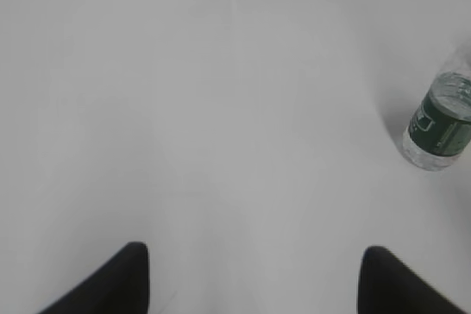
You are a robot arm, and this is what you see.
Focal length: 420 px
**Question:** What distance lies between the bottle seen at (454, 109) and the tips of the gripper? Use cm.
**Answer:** 32.1

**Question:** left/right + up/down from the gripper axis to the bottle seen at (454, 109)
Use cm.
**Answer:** right by 17.5, down by 2.5

